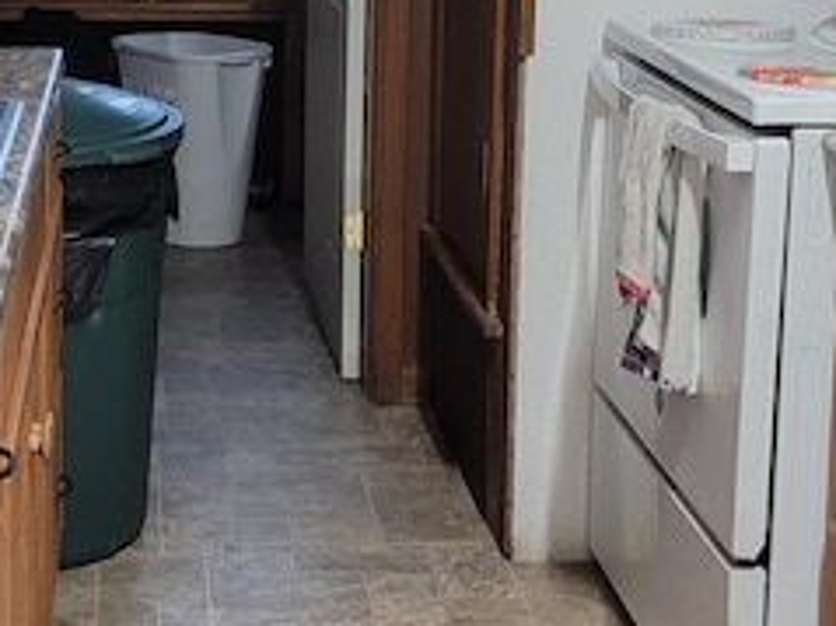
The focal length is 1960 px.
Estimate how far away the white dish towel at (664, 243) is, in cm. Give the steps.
Opposite edges: (666, 101), (660, 393)
Actual size: about 38.8 cm
Apparent size = sqrt((666 - 660)^2 + (393 - 101)^2) = 292 px
Distance from the camera = focal length * actual size / apparent size = 1960 * 38.8 / 292 = 260.4 cm
